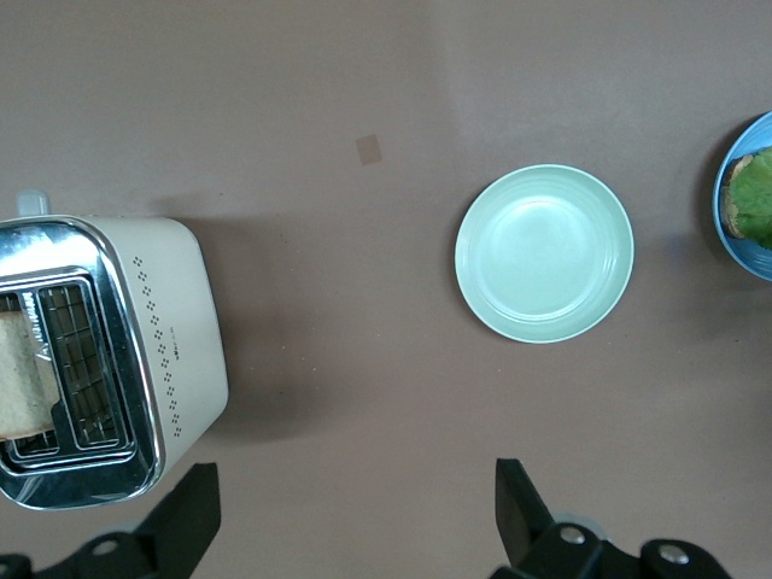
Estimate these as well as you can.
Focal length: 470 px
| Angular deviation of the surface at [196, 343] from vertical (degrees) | 0 |
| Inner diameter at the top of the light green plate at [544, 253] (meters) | 0.186 |
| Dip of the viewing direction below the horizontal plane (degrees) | 81 |
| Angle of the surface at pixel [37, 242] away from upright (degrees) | 85 |
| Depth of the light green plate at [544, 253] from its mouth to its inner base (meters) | 0.013 |
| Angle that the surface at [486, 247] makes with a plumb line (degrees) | 81 |
